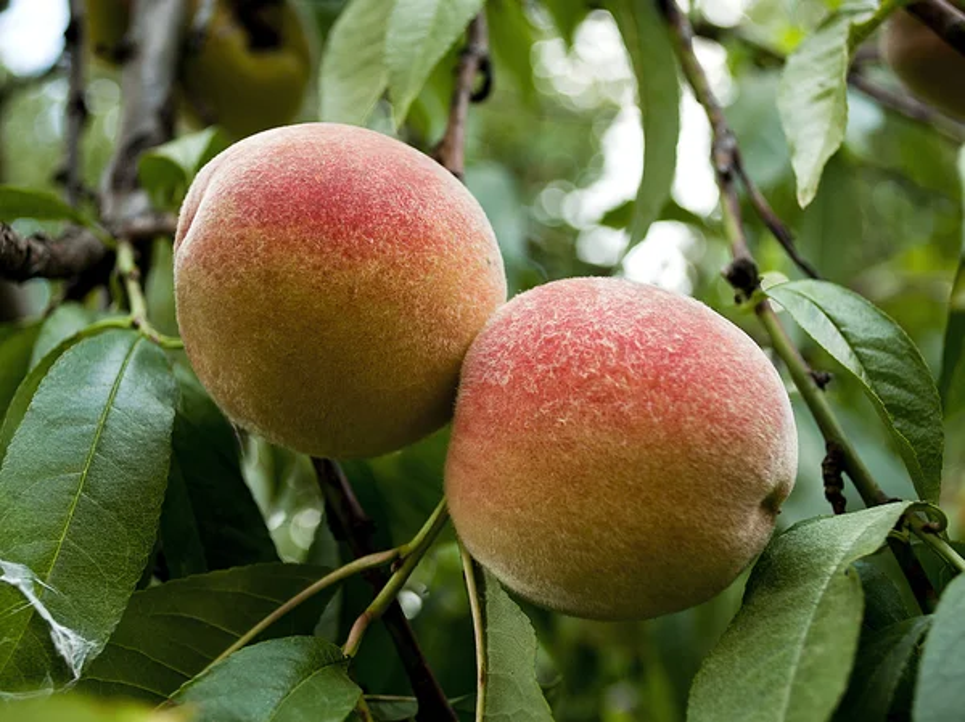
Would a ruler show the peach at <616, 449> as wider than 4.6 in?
No

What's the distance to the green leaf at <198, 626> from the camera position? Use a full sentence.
From the lens, the green leaf at <198, 626> is about 32.0 cm away.

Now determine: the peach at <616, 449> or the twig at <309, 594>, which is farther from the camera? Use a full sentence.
Between the twig at <309, 594> and the peach at <616, 449>, the one that lies farther from the camera is the twig.

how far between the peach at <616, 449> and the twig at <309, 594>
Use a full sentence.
In the real scene, the peach at <616, 449> and the twig at <309, 594> are separated by 8.7 cm, point to point.

